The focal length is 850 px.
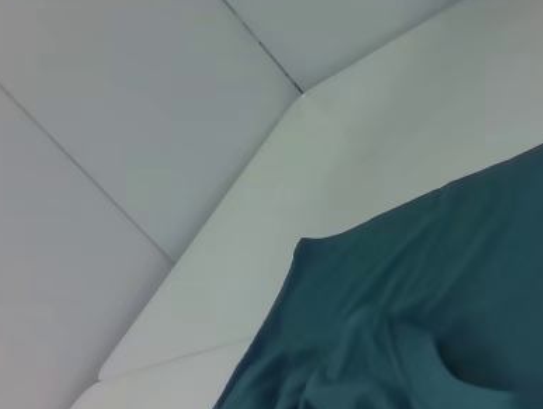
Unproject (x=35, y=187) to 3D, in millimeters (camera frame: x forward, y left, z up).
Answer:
(1062, 294, 21)

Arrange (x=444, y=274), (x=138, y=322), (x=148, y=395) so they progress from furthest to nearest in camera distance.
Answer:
(x=138, y=322)
(x=148, y=395)
(x=444, y=274)

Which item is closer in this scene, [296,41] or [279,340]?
[279,340]

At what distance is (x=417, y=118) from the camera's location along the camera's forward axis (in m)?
0.907

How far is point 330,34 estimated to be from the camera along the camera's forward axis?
4.146 ft

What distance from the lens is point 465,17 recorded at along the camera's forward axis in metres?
1.072

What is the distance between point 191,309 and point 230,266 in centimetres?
6.6

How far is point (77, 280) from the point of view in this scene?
1.064 m

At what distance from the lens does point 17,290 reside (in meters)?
1.014

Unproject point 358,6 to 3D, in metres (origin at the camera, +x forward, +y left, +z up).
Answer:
(1.205, -0.124, 0.283)

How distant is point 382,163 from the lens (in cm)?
87.5

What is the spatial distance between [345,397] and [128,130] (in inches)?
27.11

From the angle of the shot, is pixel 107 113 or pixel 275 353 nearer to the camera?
pixel 275 353

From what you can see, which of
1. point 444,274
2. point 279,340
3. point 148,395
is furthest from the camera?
point 148,395

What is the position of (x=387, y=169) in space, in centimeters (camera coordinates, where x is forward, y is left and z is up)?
(85.4, -11.7, 3.5)

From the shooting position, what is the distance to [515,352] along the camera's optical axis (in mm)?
484

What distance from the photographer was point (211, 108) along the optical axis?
1.258 m

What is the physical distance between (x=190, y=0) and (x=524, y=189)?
2.573ft

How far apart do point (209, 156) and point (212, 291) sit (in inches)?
13.14

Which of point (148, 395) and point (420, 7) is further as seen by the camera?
point (420, 7)

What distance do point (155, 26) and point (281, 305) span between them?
610mm

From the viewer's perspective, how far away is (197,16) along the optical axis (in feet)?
4.203

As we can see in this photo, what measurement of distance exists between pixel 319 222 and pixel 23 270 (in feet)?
1.253
